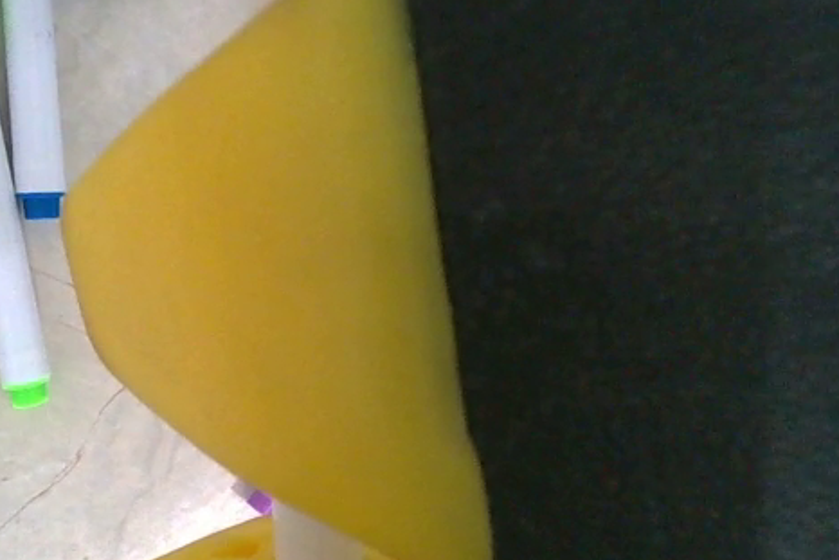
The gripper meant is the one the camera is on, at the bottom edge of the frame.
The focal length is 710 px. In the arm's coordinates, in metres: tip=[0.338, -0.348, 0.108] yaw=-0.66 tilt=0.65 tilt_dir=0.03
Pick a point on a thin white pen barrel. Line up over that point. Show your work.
Thin white pen barrel: pixel (314, 548)
Spot straight below the gripper: (137, 424)
Gap right in the image ≈ -0.015 m, ignoring height (the point only appears right of the landing spot because of the viewpoint)
Gap up in the image ≈ 0.013 m, ignoring height (the point only appears below the landing spot because of the viewpoint)
Image right, in the arm's axes = (cos(yaw), sin(yaw)) = (cos(-0.66), sin(-0.66)) = (0.790, -0.613)
Image up, in the arm's axes = (-sin(yaw), cos(yaw)) = (0.613, 0.790)
Move = gap right * image right + gap up * image up = -0.015 * (0.790, -0.613) + 0.013 * (0.613, 0.790) = (-0.004, 0.019) m
Target = tip + move = (0.338, -0.348) + (-0.004, 0.019) = (0.334, -0.329) m
Distance to move = sqrt((-0.004)^2 + 0.019^2) = 0.019 m
Lined up before moving (within 0.02 m)? 0.019 < 0.02, so yes
